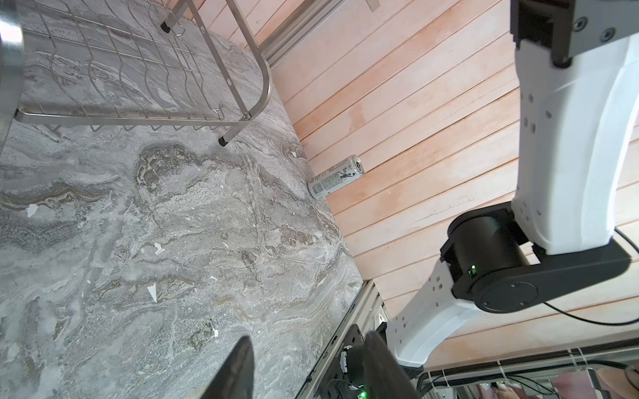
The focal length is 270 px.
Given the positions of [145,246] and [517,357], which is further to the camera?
[517,357]

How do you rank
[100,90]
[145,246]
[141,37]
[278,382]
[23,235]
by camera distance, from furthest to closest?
[141,37], [278,382], [100,90], [145,246], [23,235]

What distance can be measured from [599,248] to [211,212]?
1.496 feet

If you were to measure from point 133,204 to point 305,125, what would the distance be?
2.007 ft

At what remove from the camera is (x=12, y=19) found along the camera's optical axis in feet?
0.510

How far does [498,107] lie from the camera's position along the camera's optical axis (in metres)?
0.669

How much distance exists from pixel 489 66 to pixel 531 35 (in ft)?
1.929

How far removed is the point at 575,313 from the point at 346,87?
0.798 metres

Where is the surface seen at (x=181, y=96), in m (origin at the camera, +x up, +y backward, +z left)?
(0.168, -0.456, 0.243)

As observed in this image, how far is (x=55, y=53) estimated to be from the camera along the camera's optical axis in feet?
1.004

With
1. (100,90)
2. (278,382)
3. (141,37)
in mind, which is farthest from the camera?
(141,37)

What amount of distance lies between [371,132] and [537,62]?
0.609m

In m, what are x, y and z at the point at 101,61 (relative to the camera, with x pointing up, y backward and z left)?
(0.178, -0.354, 0.301)

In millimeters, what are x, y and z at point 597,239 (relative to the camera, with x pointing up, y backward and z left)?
(-33, -254, -252)

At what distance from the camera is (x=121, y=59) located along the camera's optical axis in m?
0.384

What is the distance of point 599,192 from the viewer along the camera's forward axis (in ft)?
0.749

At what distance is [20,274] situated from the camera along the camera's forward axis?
0.704ft

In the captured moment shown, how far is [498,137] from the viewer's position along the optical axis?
0.678 m

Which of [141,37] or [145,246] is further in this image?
[141,37]

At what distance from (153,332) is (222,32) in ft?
2.251

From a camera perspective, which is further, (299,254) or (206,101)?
(299,254)

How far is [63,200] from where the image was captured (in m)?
0.259

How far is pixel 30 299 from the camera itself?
8.43 inches
